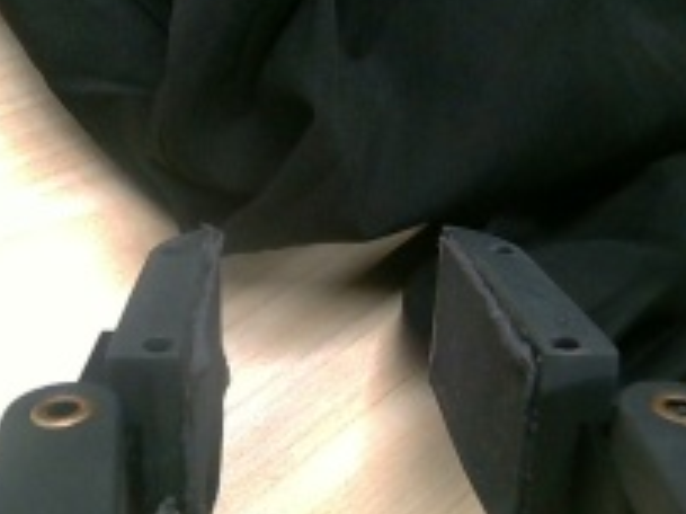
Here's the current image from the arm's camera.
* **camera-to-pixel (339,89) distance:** 12 centimeters
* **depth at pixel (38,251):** 15 centimeters
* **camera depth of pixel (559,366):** 8 centimeters
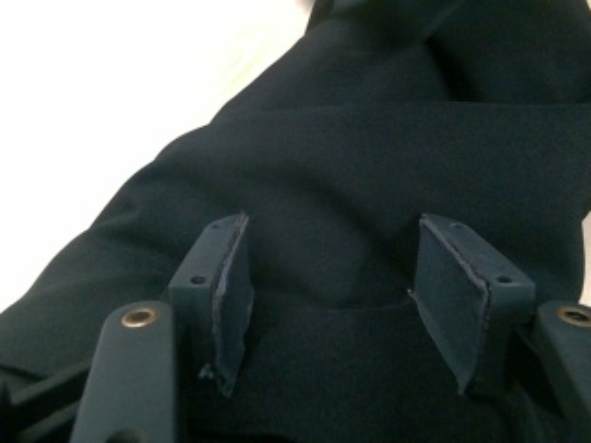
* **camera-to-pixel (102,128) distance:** 20 centimeters
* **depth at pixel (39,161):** 19 centimeters
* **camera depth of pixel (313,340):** 10 centimeters
